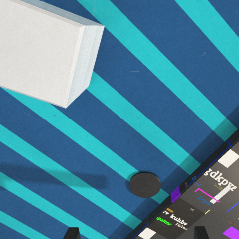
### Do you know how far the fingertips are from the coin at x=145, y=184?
About 0.039 m.

